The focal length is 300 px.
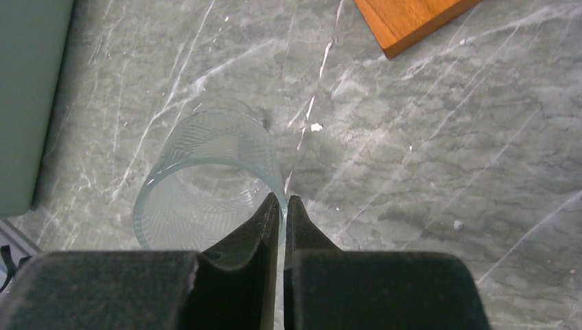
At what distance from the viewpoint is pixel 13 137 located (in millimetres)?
339

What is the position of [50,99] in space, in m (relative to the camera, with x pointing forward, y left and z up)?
(0.362, 0.303, 0.079)

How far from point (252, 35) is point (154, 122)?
132mm

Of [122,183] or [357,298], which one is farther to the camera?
[122,183]

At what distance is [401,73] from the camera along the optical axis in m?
0.19

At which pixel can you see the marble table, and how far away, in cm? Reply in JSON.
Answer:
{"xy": [447, 172], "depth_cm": 18.0}

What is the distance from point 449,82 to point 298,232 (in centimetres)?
14.5

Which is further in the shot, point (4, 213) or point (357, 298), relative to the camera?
point (4, 213)

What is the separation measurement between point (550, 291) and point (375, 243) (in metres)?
0.09

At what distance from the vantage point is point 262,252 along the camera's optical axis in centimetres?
7.7

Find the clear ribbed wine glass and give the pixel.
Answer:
(206, 172)

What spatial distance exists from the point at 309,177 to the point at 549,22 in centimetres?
16.5

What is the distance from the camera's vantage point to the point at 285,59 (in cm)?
22.9

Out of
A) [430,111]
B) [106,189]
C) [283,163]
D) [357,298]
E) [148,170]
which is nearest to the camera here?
[357,298]

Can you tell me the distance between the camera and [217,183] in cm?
22.3

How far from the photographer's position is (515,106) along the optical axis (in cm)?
16.5

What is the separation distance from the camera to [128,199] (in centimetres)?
31.0

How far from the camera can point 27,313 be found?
29 mm

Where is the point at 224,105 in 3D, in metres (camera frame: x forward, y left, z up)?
(0.255, 0.062, 0.050)
